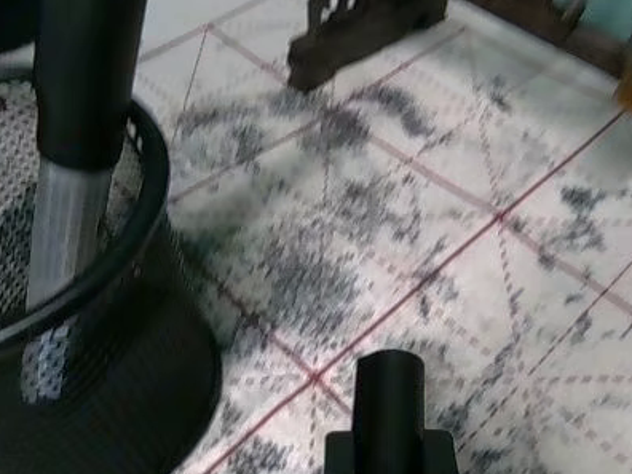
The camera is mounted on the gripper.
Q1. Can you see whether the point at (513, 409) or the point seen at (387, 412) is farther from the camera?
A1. The point at (513, 409) is more distant.

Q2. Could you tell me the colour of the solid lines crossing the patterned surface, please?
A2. Dark red

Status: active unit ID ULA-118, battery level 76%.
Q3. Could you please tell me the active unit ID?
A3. The active unit ID is ULA-118.

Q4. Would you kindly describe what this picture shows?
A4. The picture shows a black mesh container on a pale, grey-blotched surface crossed by red lines, with a black and grey cylindrical object reaching into the container.

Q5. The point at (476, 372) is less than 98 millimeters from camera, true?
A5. No

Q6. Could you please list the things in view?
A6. There is a black mesh container, a black and grey cylindrical object reaching into it, a patterned surface, a dark object at the top and a black gripper part at the bottom.

